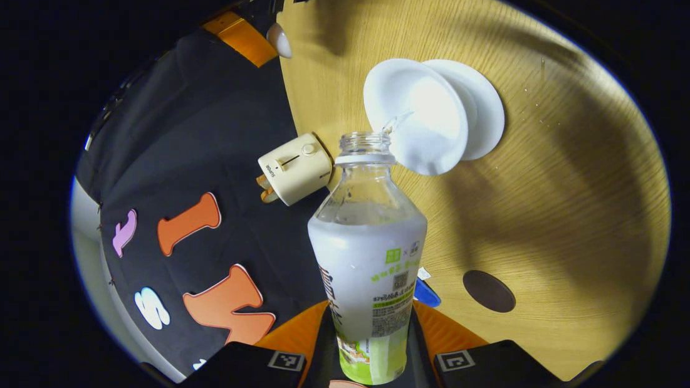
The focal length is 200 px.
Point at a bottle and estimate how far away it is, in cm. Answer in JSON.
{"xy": [368, 224], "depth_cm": 8.0}
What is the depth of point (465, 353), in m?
0.063
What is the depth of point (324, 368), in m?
0.070
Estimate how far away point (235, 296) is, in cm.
45.9
